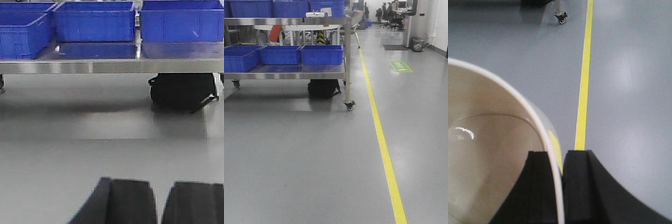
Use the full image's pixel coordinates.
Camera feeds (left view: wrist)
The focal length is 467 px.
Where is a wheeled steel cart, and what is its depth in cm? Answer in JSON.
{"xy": [84, 67], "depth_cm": 210.8}
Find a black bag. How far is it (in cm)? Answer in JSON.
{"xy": [182, 91], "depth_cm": 248.2}
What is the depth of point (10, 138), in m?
2.250
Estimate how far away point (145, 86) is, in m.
2.901
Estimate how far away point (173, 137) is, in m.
2.243
